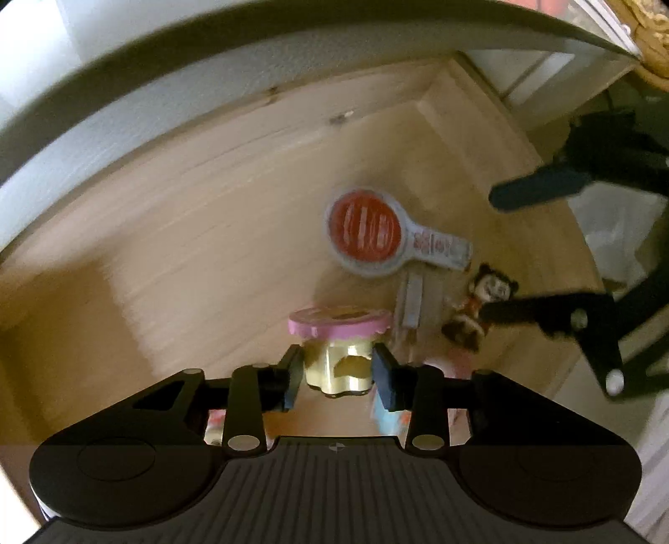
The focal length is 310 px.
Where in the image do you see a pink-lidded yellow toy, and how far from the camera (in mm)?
(340,352), 131 mm

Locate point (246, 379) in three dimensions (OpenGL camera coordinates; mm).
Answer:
(-26, -32, -89)

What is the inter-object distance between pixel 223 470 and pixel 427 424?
0.046 m

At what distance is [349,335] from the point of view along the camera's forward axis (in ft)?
0.432

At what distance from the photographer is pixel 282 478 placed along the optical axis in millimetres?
46

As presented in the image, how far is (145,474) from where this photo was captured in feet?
0.135

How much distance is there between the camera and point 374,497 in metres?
0.042

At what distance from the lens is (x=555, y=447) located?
0.045m

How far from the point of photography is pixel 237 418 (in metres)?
0.067

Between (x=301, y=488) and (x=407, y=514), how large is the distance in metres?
0.018

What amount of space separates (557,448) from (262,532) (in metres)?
0.060

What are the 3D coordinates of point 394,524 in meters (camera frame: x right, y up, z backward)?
(0.010, -0.039, -0.036)

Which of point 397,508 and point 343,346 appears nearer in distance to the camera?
point 397,508

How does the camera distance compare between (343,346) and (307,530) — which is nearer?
(307,530)

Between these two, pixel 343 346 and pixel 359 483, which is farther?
pixel 343 346

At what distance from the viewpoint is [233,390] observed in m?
0.081

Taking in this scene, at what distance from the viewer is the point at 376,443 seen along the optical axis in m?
0.058

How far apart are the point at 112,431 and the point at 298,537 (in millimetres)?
48
